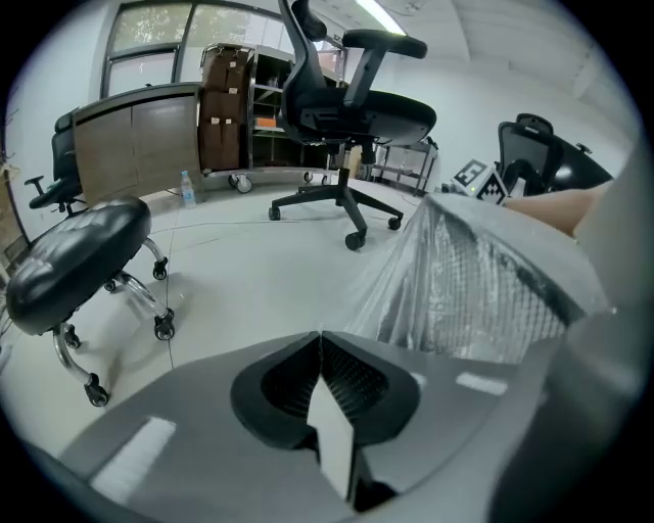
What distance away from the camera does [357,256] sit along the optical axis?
517 mm

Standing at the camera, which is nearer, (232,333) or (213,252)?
(232,333)

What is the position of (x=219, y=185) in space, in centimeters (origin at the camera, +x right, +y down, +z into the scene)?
(-93.9, -66.8, 117.2)

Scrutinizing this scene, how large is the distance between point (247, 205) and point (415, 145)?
2573 mm

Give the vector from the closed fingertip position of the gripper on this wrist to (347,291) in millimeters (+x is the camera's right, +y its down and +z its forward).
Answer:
(56, 30, 274)

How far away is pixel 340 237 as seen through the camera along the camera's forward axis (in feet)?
2.02

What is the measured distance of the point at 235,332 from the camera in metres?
0.26

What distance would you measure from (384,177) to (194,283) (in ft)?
11.29

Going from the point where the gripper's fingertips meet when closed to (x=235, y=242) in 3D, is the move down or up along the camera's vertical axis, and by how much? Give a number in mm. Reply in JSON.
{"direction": "up", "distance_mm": 110}

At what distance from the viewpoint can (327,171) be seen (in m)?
1.38

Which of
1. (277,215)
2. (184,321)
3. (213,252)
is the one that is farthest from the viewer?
(277,215)

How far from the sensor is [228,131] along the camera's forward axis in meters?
0.72

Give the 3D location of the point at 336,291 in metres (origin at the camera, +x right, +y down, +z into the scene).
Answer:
(0.035, 0.082, 0.379)

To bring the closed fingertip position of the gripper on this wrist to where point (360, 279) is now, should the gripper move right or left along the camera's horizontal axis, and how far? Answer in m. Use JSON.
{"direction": "right", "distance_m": 0.098}

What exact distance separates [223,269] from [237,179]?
0.93 m

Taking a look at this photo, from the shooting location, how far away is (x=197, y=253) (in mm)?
421

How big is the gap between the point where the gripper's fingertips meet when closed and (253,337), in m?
0.22

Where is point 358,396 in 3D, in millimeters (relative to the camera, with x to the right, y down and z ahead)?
(20, 79, 70)

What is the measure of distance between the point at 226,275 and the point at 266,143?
149.2cm

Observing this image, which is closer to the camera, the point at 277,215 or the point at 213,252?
the point at 213,252

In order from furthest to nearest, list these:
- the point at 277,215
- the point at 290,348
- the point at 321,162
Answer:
1. the point at 321,162
2. the point at 277,215
3. the point at 290,348

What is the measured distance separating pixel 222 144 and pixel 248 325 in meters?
1.12

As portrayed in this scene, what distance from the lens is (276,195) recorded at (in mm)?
1042

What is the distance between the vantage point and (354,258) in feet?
1.66

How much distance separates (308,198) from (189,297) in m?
0.57

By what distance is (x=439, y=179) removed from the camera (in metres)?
2.10

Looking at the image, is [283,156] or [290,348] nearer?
[290,348]
